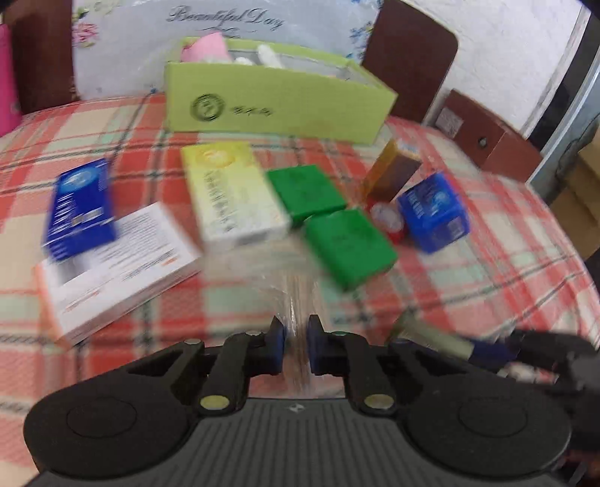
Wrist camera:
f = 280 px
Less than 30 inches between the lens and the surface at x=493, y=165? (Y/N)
Y
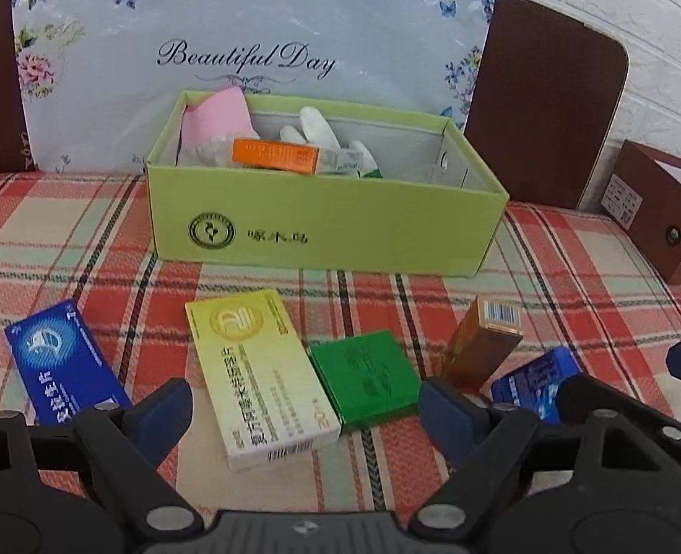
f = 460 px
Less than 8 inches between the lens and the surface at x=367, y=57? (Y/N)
N
